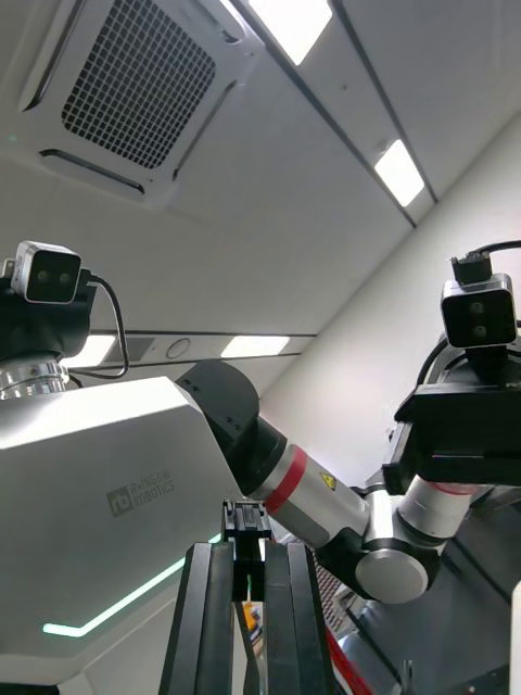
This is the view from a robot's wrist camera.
Which is farther from the spot the photo was taken from, point [420, 173] or point [126, 611]? Point [420, 173] is deeper.
Which is farther from the spot the photo was taken from, point [251, 162] or point [68, 140]? Point [251, 162] is deeper.
Which is farther from the spot the photo was taken from, point [503, 565] or point [358, 225]? Point [358, 225] is deeper.
How far from the camera would you say point [244, 462] is? Around 0.49 m.
In three-dimensional space, how far apart are point [244, 462] and point [68, 140]? I get 1.68 m.
Work out how far point [251, 162] is from point [358, 225]. Estimated: 1.85 m.
dist point [503, 565] to point [126, 611]? Straight line: 3.65 m.
